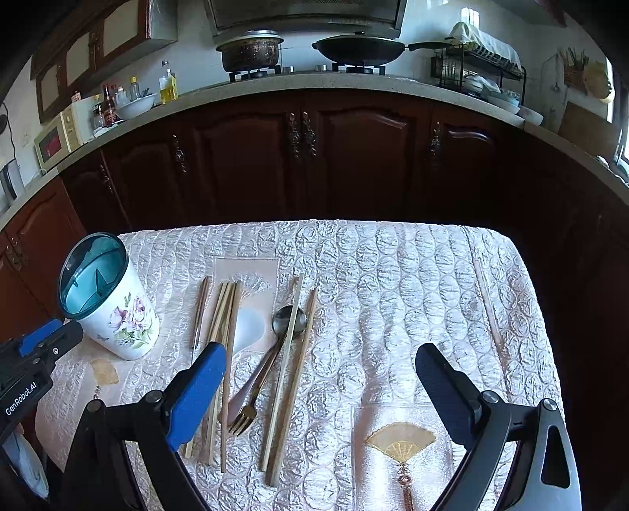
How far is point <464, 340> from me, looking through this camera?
Point <464, 340> sits about 256 mm away.
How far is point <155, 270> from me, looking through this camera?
Point <155, 270> sits about 333 mm away.
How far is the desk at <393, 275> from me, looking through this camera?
The desk at <393, 275> sits about 313 mm away.
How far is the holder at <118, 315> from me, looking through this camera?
The holder at <118, 315> sits about 201 mm away.
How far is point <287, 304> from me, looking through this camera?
Point <287, 304> sits about 307 mm away.
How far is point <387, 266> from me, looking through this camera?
Point <387, 266> sits about 316 mm away.
